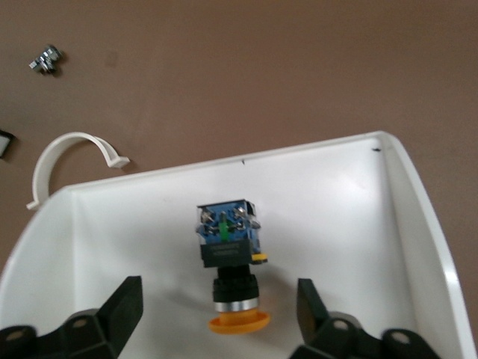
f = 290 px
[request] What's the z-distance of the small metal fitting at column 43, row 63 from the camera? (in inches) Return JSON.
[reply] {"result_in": 20.6}
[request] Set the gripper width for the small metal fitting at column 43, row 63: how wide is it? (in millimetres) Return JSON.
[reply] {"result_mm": 39}
